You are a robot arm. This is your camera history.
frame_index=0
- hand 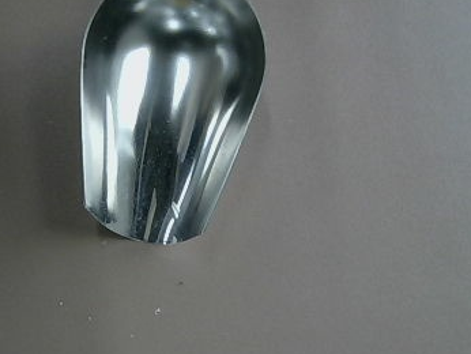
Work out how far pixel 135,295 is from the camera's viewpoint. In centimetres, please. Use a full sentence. The estimated depth of pixel 135,295 from the camera is 35.7 centimetres.
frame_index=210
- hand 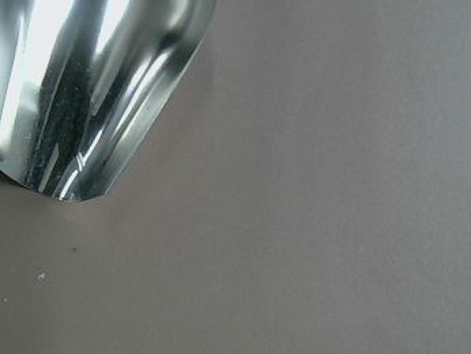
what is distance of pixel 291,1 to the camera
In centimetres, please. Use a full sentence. The photo places pixel 291,1 at a depth of 32.9 centimetres.
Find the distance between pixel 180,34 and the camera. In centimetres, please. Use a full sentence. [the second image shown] Along the camera's viewing axis, pixel 180,34 is 28.7 centimetres out.
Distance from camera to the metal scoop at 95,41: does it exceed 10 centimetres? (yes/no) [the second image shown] yes
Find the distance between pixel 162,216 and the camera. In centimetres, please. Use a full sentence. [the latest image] The z-distance from the camera to pixel 162,216 is 30.9 centimetres.
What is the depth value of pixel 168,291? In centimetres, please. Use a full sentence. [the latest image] Relative to the camera, pixel 168,291 sits at a depth of 30.6 centimetres.
